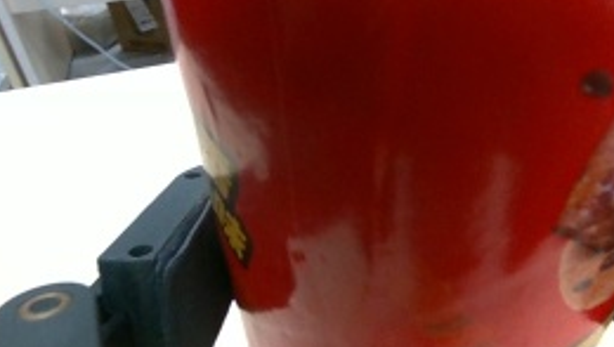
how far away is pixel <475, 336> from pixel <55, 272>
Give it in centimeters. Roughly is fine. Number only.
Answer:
18
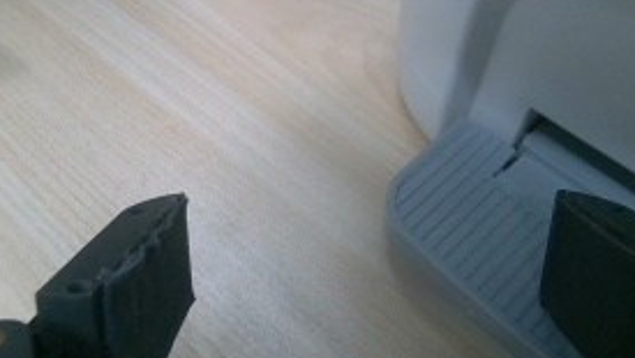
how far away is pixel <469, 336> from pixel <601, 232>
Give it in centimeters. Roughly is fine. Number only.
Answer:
5
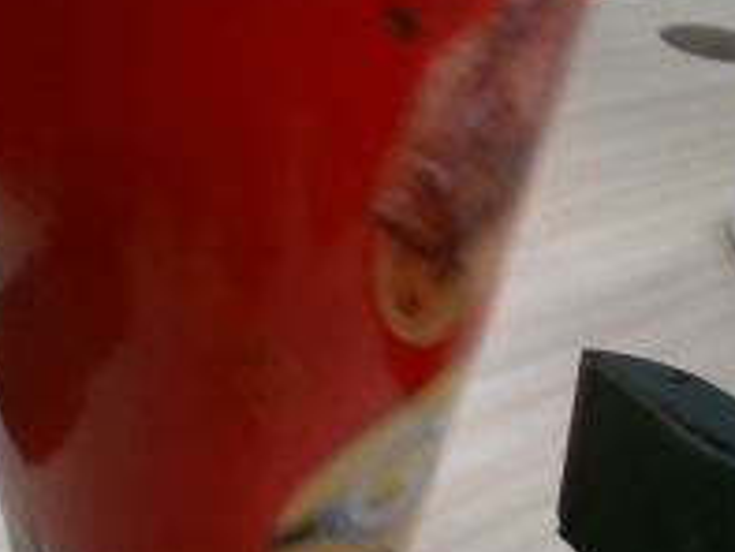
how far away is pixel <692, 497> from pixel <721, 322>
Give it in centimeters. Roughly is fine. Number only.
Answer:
19
